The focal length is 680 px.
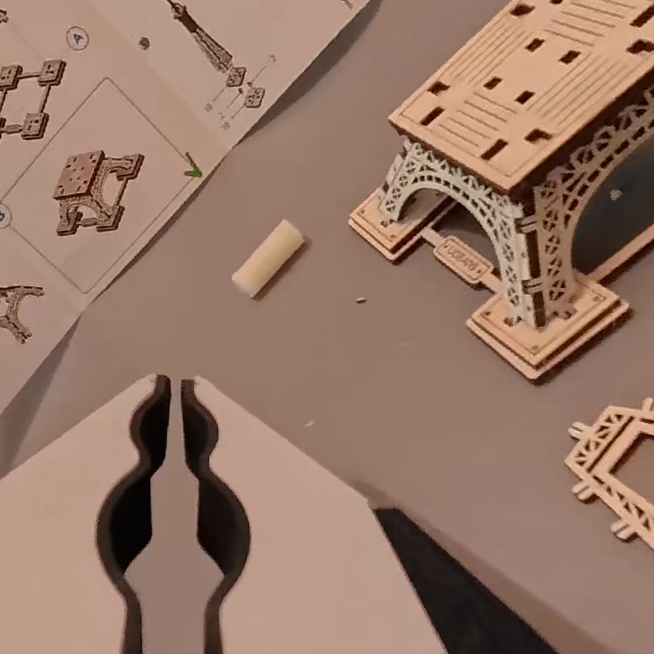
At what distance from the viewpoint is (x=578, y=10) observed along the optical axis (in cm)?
17.8

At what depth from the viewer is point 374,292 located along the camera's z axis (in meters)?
0.210

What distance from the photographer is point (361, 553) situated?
0.289ft

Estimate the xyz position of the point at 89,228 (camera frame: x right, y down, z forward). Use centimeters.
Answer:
(-9.6, -3.7, 26.7)

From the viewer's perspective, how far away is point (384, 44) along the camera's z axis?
271 millimetres

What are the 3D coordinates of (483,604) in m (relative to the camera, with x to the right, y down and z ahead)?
(0.018, 0.034, 0.083)

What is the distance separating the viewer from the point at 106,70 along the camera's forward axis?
26.3 cm

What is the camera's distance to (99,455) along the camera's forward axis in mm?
101

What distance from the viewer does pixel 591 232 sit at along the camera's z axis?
7.46 inches

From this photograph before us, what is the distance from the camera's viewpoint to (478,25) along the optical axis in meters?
0.252

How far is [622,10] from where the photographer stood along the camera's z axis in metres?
0.172
